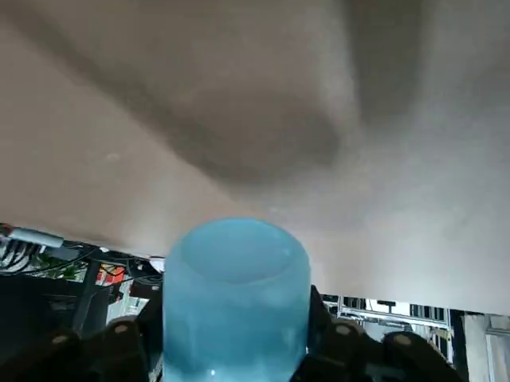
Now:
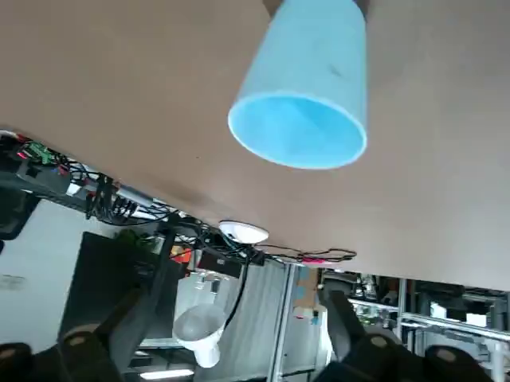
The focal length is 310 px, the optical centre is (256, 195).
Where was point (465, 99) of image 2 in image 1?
[466, 214]
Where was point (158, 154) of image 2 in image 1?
[52, 212]
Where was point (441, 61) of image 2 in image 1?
[452, 182]
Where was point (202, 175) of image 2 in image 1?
[118, 230]
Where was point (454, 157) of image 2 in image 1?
[429, 249]
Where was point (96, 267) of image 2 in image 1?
out of view
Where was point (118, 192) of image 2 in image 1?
[11, 235]
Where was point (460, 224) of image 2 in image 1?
[415, 280]
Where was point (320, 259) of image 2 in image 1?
hidden
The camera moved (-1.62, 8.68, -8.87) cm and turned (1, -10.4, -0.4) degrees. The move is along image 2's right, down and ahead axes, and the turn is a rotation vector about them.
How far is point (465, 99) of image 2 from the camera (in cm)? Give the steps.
In image 1: (466, 214)
Lens distortion: small
With the camera's turn undone = (466, 214) rotated by (-1, 10.4, 0.4) degrees = (561, 225)
Disparity in y = 225 - 99 = 126 px
Pixels from centre = 225 - 195 = 30 px
Depth = (focal length * move down - pixels from centre * move ahead) / disparity = (310 * 8.68 - 30 * (-8.87)) / 126 = (2690.8 - (-266.1)) / 126 = 2956.9 / 126 = 23.5 cm
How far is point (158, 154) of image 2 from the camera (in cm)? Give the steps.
In image 1: (52, 212)
Lens distortion: small
With the camera's turn undone = (52, 212) rotated by (-1, 10.4, 0.4) degrees = (124, 215)
Disparity in y = 215 - 154 = 61 px
Pixels from centre = 215 - 195 = 20 px
Depth = (focal length * move down - pixels from centre * move ahead) / disparity = (310 * 8.68 - 20 * (-8.87)) / 61 = (2690.8 - (-177.4)) / 61 = 2868.2 / 61 = 47.0 cm
